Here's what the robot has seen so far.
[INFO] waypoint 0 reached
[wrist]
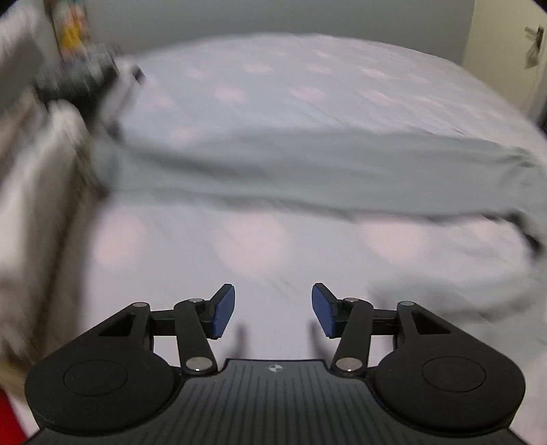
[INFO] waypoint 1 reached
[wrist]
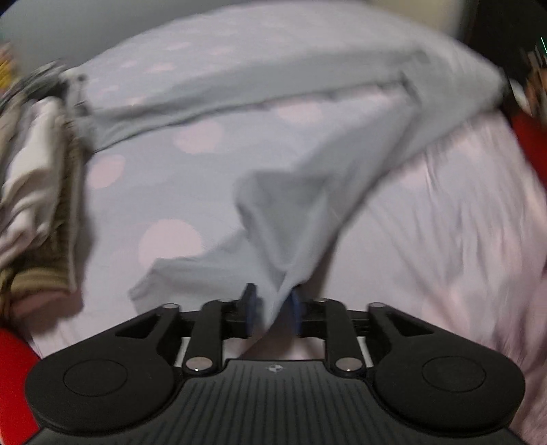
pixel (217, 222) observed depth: 25 cm.
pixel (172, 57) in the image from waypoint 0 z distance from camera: 68 cm.
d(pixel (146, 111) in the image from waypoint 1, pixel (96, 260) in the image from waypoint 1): 26 cm.
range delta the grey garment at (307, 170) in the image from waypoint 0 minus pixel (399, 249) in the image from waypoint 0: 7 cm.
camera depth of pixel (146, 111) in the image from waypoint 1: 35 cm.
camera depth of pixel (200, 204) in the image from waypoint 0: 27 cm.
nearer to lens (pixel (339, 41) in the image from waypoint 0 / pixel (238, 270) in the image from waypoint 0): Pixel (238, 270) in the image from waypoint 0.
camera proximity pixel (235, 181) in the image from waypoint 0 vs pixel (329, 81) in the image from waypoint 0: Pixel (235, 181) in the image from waypoint 0.
